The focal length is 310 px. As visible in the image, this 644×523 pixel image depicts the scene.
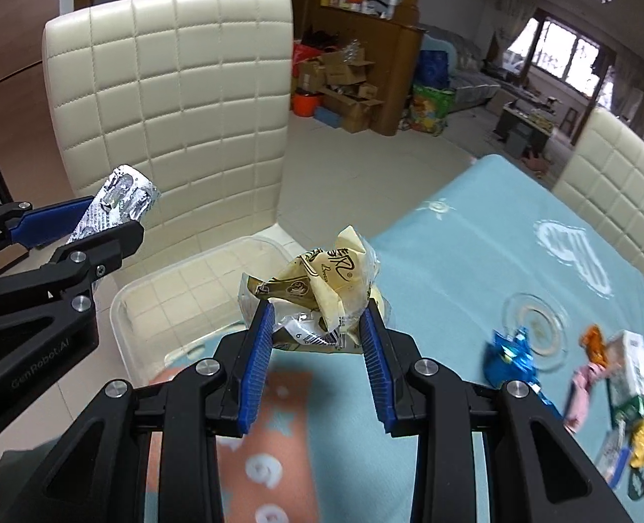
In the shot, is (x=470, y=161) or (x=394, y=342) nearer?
(x=394, y=342)

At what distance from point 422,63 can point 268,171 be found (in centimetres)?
234.1

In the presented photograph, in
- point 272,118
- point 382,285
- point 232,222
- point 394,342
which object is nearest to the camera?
point 394,342

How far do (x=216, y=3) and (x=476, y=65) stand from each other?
527.1cm

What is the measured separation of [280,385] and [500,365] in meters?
0.156

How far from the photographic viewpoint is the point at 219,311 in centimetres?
54.8

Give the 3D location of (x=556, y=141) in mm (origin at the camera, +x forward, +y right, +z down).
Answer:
(3578, 3748, -1812)

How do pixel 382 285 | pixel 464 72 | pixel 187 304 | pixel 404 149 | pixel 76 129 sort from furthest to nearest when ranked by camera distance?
pixel 464 72 → pixel 404 149 → pixel 187 304 → pixel 76 129 → pixel 382 285

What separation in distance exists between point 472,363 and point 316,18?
2659 millimetres

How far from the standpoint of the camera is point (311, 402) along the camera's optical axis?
178 millimetres

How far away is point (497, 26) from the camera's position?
3608 millimetres

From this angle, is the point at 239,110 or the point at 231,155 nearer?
the point at 239,110

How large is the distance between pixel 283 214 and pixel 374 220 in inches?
17.64

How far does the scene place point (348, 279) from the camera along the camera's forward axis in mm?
120

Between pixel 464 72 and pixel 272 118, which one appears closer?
pixel 272 118

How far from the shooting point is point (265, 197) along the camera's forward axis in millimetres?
625

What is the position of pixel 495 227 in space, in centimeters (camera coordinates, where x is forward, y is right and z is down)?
(33.3, 21.1, -3.8)

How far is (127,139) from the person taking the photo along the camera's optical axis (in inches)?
13.86

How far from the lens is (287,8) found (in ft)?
1.216

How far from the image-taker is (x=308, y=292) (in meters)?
0.120

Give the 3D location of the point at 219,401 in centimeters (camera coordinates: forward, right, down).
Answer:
(7.0, -2.6, 3.6)

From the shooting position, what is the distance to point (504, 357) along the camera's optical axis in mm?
185

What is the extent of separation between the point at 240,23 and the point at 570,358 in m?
0.599
